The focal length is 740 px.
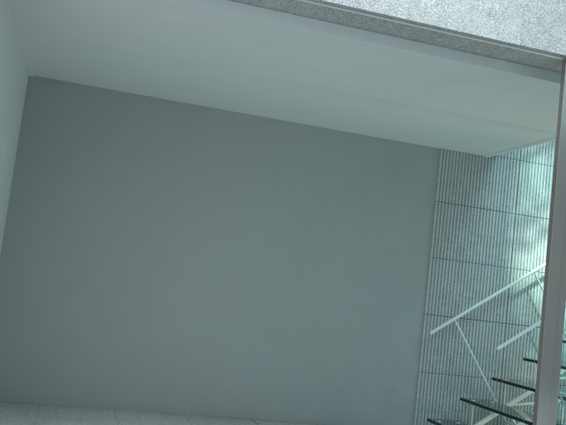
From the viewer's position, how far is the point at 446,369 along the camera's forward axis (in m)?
5.21

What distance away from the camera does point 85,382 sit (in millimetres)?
4563

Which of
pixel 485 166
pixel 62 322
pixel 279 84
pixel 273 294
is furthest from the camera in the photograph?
pixel 485 166

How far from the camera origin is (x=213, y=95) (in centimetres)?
457

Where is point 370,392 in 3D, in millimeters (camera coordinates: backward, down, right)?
(-5059, 1235, 602)

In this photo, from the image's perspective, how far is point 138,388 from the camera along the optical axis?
15.2ft

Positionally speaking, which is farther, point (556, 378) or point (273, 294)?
point (273, 294)

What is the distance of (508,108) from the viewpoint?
407cm

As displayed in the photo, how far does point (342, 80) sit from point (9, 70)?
1695mm

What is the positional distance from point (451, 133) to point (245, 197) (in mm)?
1423

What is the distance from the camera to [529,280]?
5433mm

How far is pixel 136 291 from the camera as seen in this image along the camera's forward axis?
4682mm

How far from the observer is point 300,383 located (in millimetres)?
4929

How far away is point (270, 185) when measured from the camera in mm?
4965

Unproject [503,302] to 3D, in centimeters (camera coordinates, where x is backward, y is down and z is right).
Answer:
(-537, 66, 161)

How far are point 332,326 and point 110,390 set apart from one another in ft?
4.96

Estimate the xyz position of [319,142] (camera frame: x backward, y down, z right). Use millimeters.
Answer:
(-5076, -484, 249)

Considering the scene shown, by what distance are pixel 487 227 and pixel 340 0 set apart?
9.35 ft

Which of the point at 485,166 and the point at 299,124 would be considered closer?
the point at 299,124

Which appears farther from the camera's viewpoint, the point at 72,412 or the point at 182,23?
the point at 72,412

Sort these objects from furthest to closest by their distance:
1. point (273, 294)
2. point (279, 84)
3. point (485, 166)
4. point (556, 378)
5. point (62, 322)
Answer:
1. point (485, 166)
2. point (273, 294)
3. point (62, 322)
4. point (279, 84)
5. point (556, 378)

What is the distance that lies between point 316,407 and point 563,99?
2.67 meters

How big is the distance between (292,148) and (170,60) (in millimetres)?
1342
